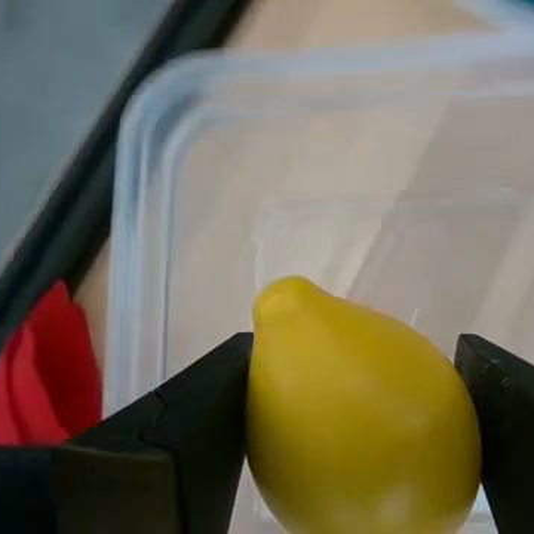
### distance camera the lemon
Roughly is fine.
3 inches.

